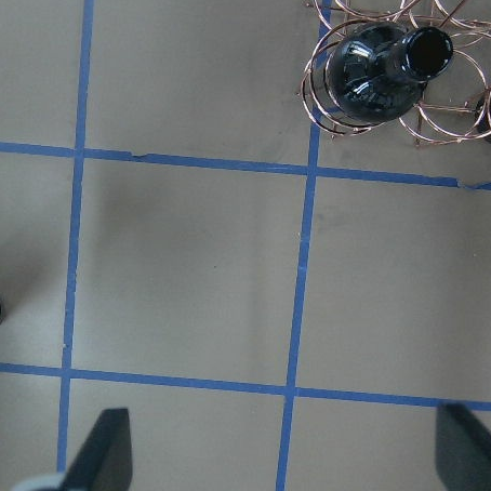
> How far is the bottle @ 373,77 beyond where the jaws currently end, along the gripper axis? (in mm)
198 mm
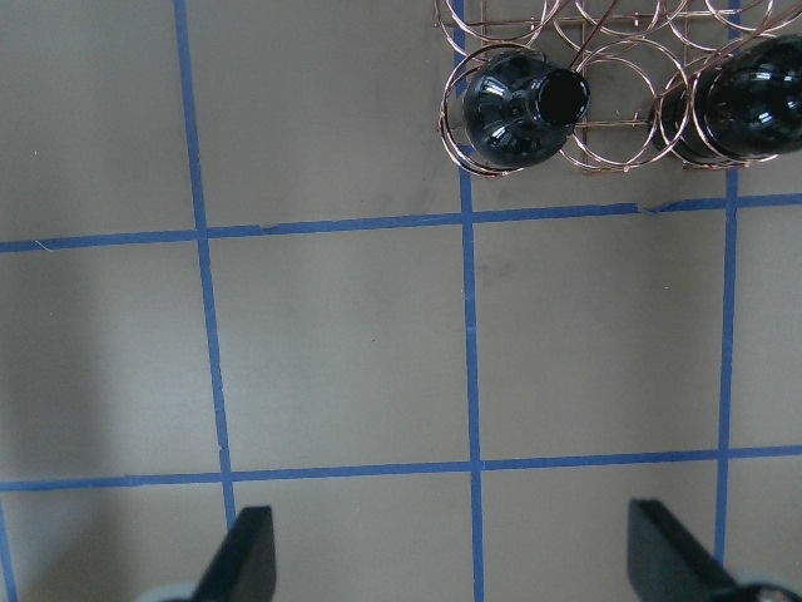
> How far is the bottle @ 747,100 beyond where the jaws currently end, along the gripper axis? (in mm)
223 mm
